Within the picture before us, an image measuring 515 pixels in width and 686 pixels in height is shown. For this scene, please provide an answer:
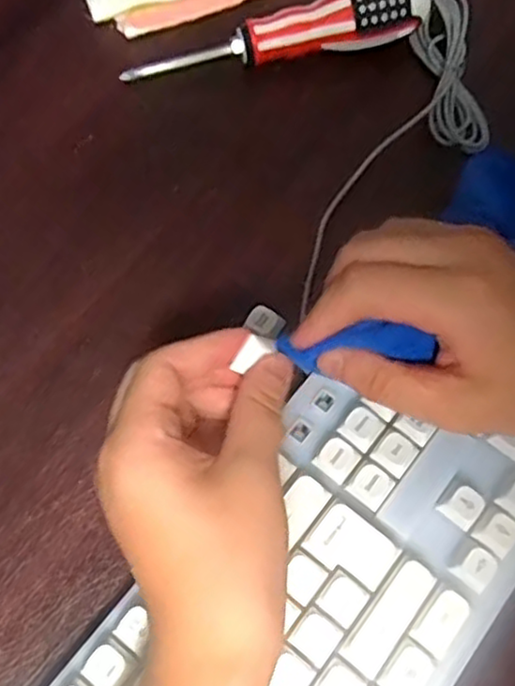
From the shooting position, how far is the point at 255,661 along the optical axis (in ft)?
0.71

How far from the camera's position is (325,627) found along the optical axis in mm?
280

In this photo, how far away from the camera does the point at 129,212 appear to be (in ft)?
1.28

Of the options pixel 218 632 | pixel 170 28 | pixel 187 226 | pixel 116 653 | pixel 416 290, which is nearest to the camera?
pixel 218 632

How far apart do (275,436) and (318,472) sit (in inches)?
2.43

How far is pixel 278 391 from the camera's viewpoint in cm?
26.6

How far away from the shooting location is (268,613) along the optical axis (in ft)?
0.73

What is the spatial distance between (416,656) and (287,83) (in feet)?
1.07

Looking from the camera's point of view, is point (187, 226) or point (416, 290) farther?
point (187, 226)

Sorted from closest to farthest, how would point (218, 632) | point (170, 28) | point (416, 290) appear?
point (218, 632), point (416, 290), point (170, 28)

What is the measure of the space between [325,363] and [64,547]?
0.15m

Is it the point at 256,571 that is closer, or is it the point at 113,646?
the point at 256,571

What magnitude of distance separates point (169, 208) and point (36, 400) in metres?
0.13

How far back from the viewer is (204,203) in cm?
39.9

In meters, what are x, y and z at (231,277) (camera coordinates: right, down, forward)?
(-0.014, -0.035, 0.378)

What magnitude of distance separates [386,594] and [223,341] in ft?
0.42

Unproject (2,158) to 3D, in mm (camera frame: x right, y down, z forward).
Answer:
(-147, -106, 407)

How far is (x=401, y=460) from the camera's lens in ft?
1.00

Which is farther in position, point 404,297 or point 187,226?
point 187,226

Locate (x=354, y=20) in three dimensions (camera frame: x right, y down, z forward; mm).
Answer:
(56, -186, 407)

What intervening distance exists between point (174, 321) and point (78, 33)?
8.01 inches

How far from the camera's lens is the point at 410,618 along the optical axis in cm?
28.2

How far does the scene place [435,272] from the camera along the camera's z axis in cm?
24.2
